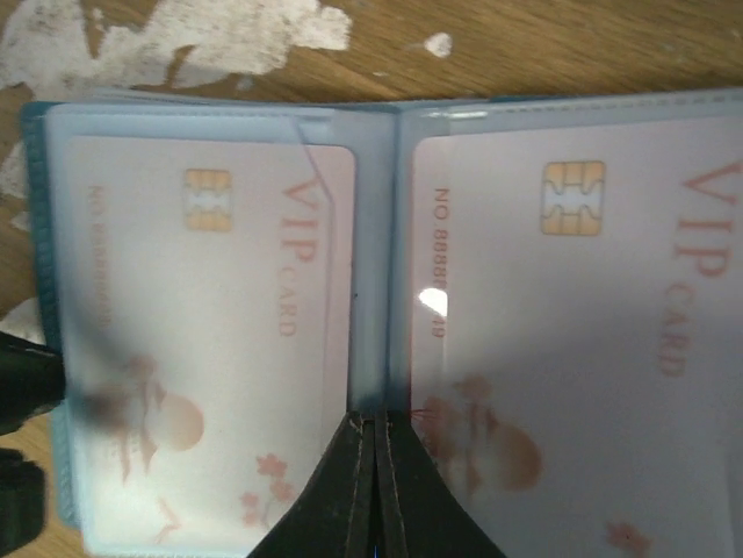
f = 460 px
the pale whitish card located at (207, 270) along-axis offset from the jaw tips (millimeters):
10
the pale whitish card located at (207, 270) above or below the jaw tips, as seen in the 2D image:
above
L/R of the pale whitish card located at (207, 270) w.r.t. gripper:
left
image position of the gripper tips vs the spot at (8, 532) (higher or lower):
higher
